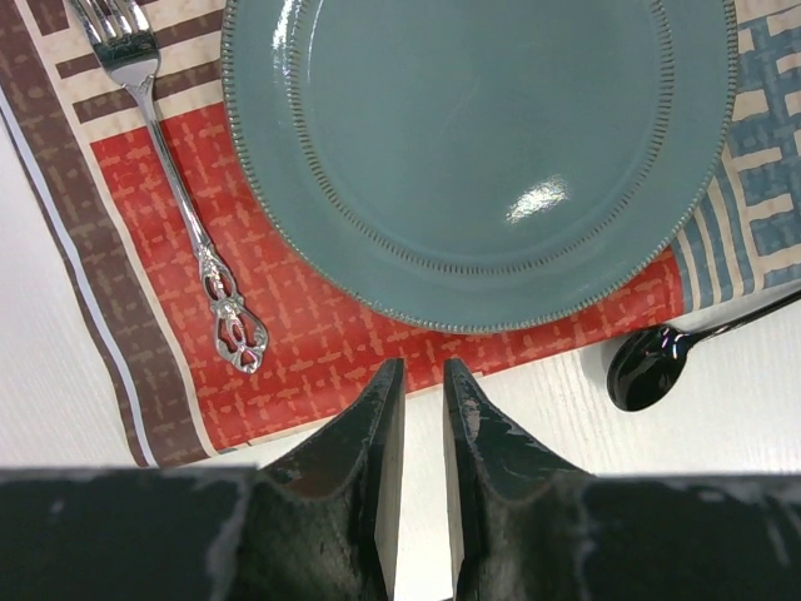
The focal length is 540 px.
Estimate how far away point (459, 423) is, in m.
0.10
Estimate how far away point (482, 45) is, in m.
0.24
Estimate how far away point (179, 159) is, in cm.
24.6
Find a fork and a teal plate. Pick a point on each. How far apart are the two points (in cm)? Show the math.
Fork: at (114, 44), depth ≈ 23.3 cm
Teal plate: at (478, 140), depth ≈ 24.7 cm
Difference in the image plane ≈ 16.4 cm
Depth difference = 24.7 − 23.3 = 1.4 cm
Total distance = √(difference in the image plane² + depth difference²) = √(16.4² + 1.4²) = 16.5 cm
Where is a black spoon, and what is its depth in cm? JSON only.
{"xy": [648, 363], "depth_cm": 26.9}
